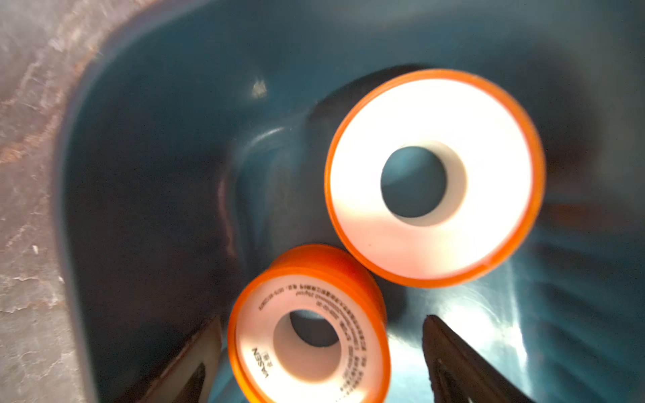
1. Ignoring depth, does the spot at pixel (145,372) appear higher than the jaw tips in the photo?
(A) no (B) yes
(A)
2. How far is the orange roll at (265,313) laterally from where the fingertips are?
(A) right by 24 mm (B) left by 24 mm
(B)
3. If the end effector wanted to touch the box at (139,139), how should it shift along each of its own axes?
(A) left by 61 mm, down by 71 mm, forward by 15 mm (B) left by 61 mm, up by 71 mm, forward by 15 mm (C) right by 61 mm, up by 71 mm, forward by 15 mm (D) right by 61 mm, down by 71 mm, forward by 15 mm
(B)
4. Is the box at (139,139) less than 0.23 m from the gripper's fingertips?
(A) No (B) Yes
(B)
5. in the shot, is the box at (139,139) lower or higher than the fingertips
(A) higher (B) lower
(A)
